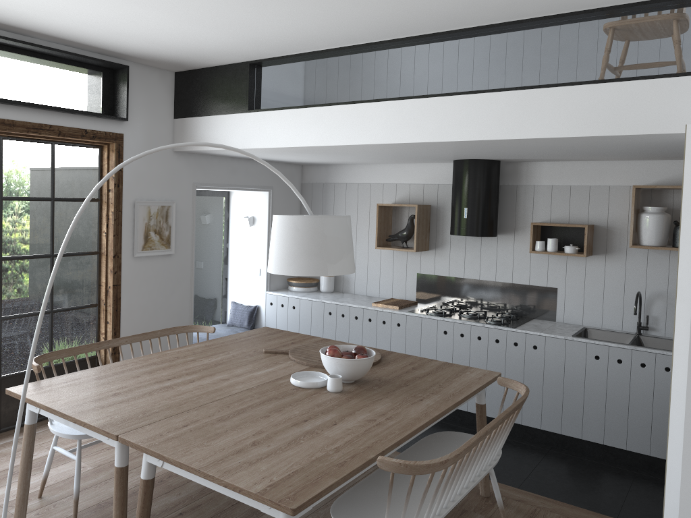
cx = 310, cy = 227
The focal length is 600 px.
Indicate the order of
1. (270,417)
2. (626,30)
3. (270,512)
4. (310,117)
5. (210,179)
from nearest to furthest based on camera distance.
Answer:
(270,512) → (270,417) → (626,30) → (310,117) → (210,179)

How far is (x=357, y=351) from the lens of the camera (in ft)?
11.1

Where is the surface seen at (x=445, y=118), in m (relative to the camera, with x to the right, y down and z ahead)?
(0.85, -0.69, 3.77)

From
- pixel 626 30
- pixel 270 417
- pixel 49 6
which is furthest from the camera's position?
pixel 49 6

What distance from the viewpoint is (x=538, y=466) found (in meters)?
4.35

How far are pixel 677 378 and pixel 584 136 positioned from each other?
5.97 feet

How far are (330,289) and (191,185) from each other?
1.94 metres

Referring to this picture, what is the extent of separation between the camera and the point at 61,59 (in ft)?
14.9

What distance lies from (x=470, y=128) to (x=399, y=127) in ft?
1.61

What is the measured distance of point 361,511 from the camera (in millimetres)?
2502

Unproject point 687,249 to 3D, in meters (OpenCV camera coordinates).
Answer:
(1.12, 0.07, 1.78)

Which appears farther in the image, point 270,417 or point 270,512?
point 270,417

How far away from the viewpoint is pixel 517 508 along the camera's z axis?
3469mm

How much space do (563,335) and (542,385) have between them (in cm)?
44

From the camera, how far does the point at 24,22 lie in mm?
3840

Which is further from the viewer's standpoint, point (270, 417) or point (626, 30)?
point (626, 30)

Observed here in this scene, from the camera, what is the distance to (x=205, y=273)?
21.4 feet

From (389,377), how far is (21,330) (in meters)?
2.77

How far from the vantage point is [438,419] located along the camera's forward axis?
9.98ft

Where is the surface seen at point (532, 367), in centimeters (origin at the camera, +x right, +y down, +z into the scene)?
(178, 113, 479)

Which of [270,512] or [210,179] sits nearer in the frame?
[270,512]

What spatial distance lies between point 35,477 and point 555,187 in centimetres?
453

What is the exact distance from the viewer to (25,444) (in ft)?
10.0
